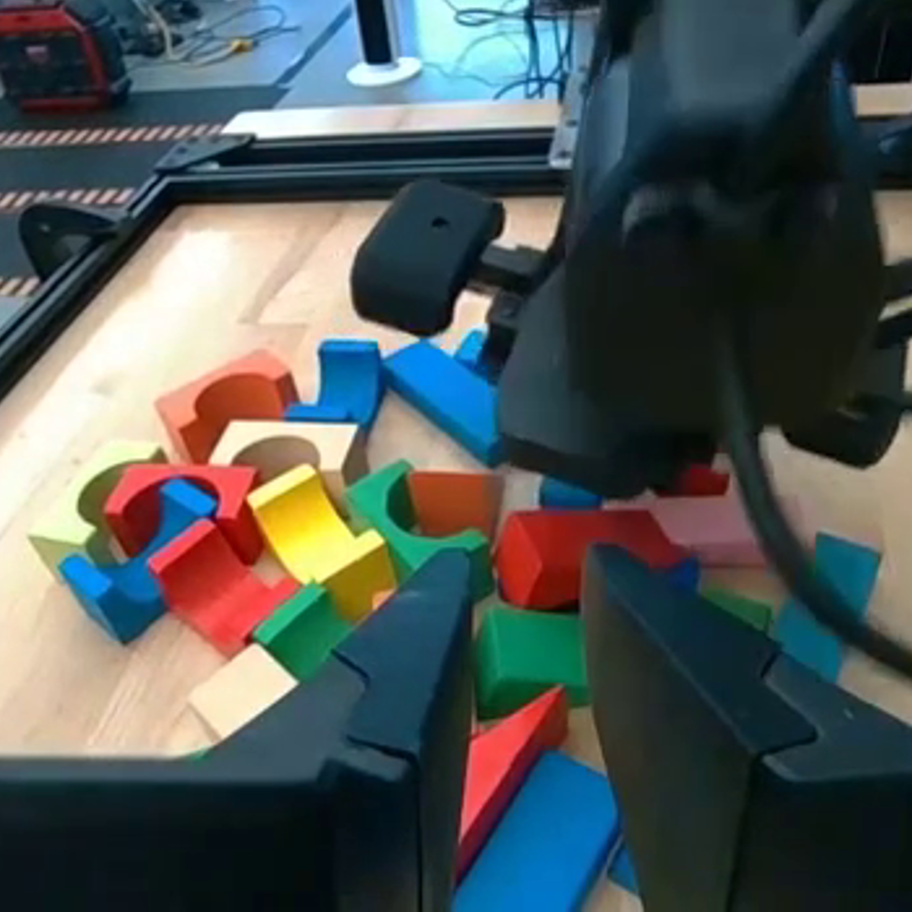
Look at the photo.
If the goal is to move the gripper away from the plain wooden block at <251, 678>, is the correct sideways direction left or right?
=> Right.
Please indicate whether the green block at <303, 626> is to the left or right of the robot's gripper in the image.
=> Left.
